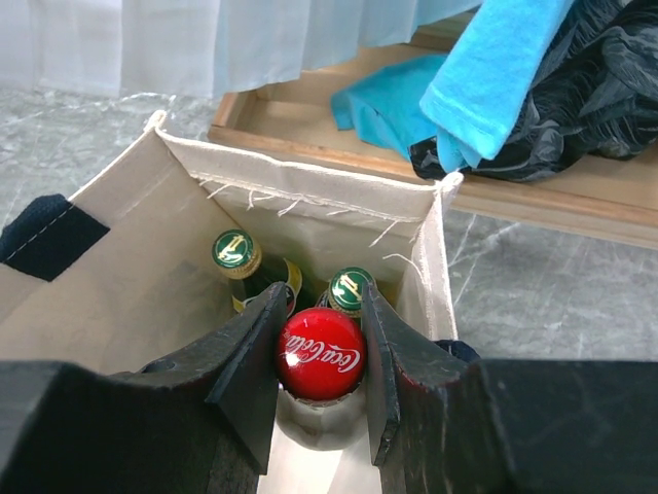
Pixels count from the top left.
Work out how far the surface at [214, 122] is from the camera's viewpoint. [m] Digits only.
0.437
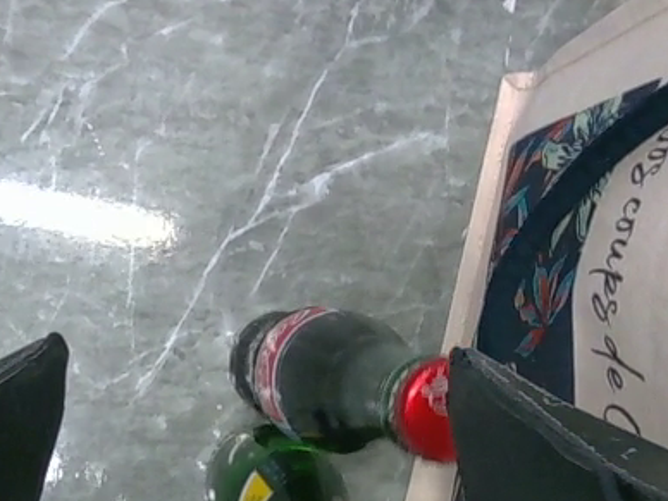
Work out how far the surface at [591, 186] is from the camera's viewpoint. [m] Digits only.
0.289
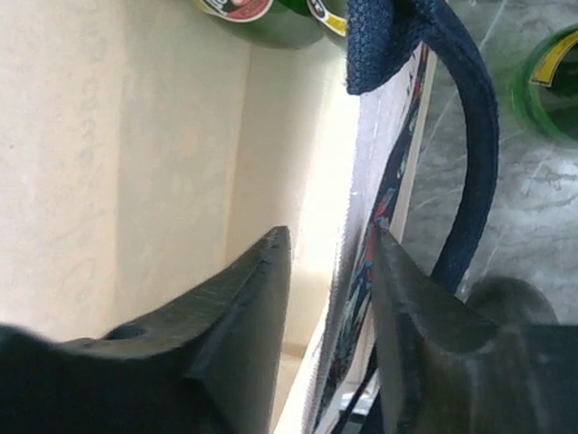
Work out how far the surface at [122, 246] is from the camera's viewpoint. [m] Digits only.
0.286
